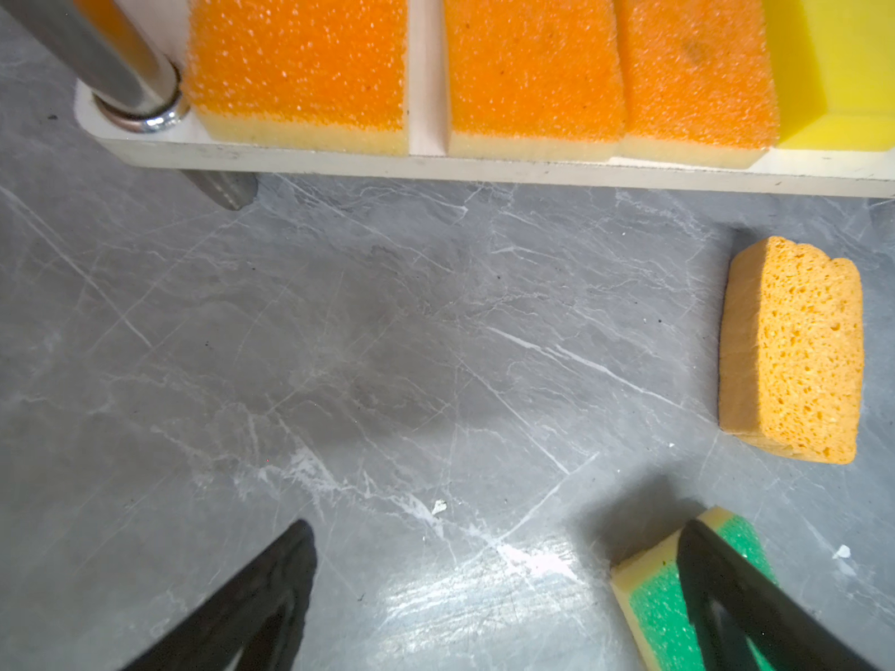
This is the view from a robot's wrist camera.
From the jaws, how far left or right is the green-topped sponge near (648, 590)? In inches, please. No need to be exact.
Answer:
Just about 3in to the right.
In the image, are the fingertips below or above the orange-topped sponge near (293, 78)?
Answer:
In the image, the fingertips are below the orange-topped sponge near (293, 78).
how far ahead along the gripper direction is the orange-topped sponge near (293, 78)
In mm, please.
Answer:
88mm in the pointing direction.
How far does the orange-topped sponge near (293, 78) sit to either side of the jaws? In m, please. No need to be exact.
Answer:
Best guess: 0.07m to the left.
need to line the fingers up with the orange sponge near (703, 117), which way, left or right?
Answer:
That's right.
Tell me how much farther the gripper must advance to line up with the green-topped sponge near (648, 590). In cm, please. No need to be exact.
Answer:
4cm.
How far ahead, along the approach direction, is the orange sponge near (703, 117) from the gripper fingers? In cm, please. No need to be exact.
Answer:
The orange sponge near (703, 117): 11cm.
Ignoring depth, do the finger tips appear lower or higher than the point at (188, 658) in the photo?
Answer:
In the photo, the finger tips appear higher than the point at (188, 658).
